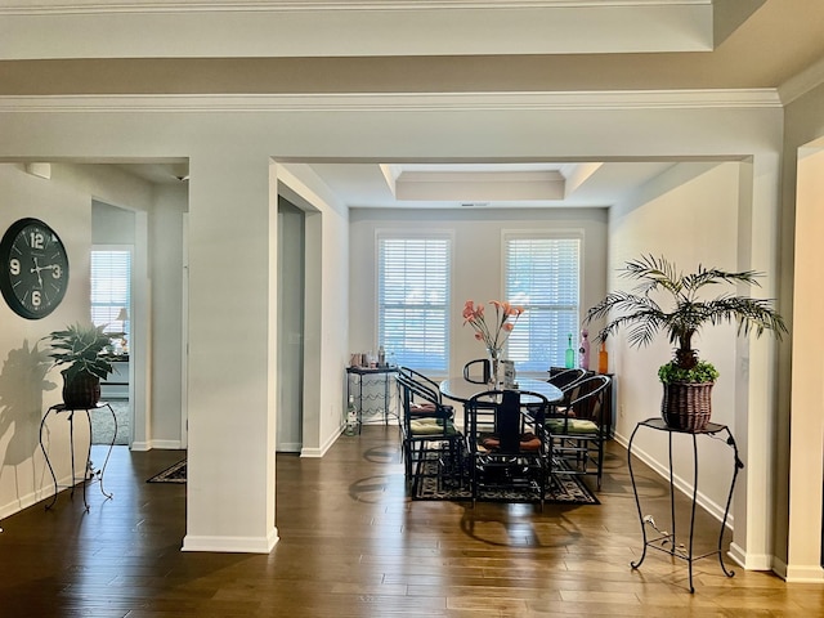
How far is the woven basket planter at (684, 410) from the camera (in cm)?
285.0
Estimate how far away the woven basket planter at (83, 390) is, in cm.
391.0
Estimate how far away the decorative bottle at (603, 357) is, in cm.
613.7
